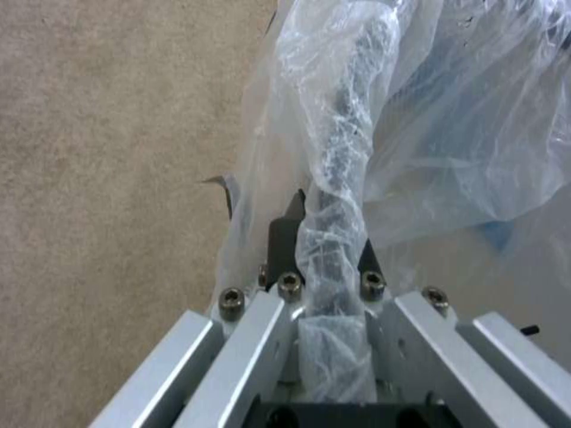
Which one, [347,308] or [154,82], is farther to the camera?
[154,82]

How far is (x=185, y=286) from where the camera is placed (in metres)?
0.375

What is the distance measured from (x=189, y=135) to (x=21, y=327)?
0.265 meters

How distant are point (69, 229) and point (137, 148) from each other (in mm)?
115

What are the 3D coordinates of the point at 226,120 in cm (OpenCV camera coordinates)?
(-9.2, -11.1, 45.3)

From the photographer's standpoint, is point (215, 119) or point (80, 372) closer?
point (80, 372)

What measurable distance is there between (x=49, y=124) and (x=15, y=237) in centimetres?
12.0

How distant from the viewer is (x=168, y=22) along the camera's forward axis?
1.546ft

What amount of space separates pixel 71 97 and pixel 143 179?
135 millimetres

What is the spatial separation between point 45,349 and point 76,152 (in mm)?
188

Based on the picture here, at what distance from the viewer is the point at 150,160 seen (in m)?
0.406

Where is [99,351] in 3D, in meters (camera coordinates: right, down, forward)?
(-0.216, 0.119, 0.330)

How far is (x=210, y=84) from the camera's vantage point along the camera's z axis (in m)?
0.461

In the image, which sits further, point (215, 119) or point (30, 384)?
point (215, 119)

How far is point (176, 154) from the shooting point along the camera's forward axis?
1.373 feet

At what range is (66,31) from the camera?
1.383 feet

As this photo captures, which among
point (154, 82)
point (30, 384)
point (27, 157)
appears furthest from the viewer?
point (154, 82)

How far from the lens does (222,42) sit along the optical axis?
0.486 meters

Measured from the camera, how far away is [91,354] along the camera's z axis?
327mm

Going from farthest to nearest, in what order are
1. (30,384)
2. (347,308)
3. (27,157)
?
(27,157) → (30,384) → (347,308)

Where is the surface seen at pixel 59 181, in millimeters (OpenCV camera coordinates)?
(-292, -33, 366)

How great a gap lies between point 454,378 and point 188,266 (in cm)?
36.0

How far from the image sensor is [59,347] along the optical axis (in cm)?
32.0
